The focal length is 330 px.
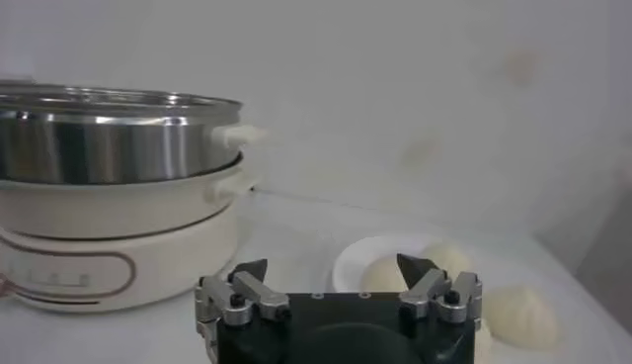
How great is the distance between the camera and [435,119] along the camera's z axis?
0.639 metres

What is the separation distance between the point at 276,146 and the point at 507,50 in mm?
486

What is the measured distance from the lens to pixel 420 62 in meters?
0.620

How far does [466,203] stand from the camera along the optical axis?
670 mm

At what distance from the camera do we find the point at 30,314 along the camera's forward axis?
13.27 inches

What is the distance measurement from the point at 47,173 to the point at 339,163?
51.3cm

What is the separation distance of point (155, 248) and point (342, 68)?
1.609 ft

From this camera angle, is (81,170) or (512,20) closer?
(81,170)

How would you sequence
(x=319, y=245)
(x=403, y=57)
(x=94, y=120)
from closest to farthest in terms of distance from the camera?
(x=94, y=120) < (x=319, y=245) < (x=403, y=57)

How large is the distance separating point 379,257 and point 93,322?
37.6cm

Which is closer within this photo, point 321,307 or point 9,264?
point 321,307

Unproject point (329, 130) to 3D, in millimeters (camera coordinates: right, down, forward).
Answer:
(23, -123, 694)

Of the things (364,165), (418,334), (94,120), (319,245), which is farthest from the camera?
(364,165)

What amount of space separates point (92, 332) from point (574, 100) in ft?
2.606

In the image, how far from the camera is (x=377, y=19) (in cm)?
61.7

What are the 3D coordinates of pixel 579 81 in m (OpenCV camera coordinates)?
(0.462, -0.188, 0.571)

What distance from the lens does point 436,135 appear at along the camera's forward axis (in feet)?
2.122

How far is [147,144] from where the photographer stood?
30.6 centimetres

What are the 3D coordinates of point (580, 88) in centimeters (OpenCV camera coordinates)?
(46.6, -17.7, 57.3)

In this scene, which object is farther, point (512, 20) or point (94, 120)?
point (512, 20)

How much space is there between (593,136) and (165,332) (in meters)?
0.751

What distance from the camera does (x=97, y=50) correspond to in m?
0.770

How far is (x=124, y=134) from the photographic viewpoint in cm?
29.2
